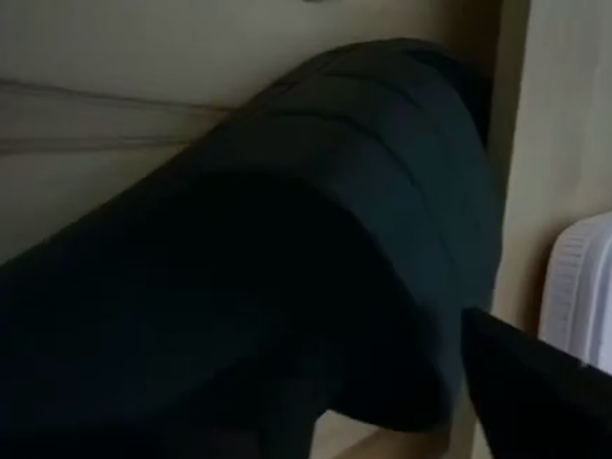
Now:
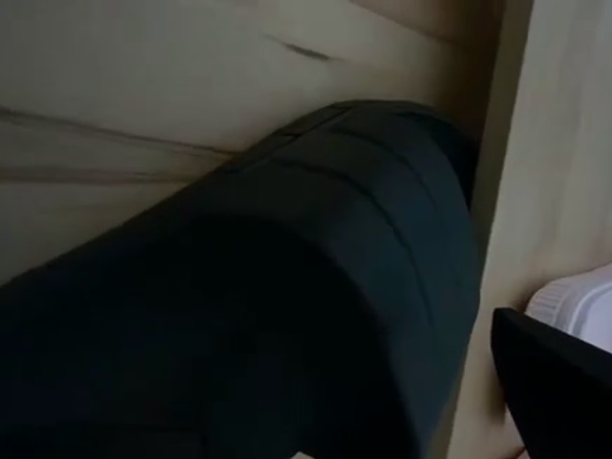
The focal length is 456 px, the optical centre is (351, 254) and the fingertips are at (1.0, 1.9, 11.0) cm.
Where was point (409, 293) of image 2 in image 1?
[427, 237]
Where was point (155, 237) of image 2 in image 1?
[155, 200]
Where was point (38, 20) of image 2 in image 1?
out of view
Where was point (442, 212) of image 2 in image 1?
[456, 152]
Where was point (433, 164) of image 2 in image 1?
[442, 102]
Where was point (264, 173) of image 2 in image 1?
[262, 121]
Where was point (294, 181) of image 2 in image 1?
[294, 126]
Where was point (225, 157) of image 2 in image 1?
[222, 115]
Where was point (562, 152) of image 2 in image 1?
[580, 88]
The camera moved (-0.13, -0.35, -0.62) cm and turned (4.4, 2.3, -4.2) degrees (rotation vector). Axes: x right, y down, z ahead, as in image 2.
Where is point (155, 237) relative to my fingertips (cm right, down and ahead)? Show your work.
In image 1: (155, 200)
Lens distortion: small
Without the rotation = (155, 200) rotated by (-4.4, -2.3, 4.2) degrees = (138, 220)
Shift in x = 138 − 155 = -17 px
Pixels from centre = 138 − 351 = -213 px
Depth = (focal length × move right − pixels from centre × move ahead) / shift = (456 × (-0.13) − (-213) × (-0.62)) / (-17) = (-59.28 − 132.06) / (-17) = -191.34 / (-17) = 11.3 cm
Right of the camera = (x − centre x) × depth / focal length = (155 − 351) × 11.3 / 456 = -4.9 cm
Down from the camera = (y − centre y) × depth / focal length = (237 − 254) × 11.3 / 456 = -0.4 cm
Offset = (right, down, depth) − fingertips = (-4.9, -0.4, 11.3) − (1.0, 1.9, 11.0) = (-5.9, -2.3, 0.3) cm
Between the fingers? no
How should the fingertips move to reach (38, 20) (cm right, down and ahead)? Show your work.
In image 1: out of view, so can't triangulate
Depth by eye ≈ 10.4 cm
Right of the camera = (x − centre x) × depth / focal length = (38 − 351) × 10.4 / 456 = -7.1 cm
Down from the camera = (y − centre y) × depth / focal length = (20 − 254) × 10.4 / 456 = -5.3 cm
Offset = (right, down, depth) − fingertips = (-7.1, -5.3, 10.4) − (1.0, 1.9, 11.0) = (-8.1, -7.2, -0.6) cm
Between the fingers? no
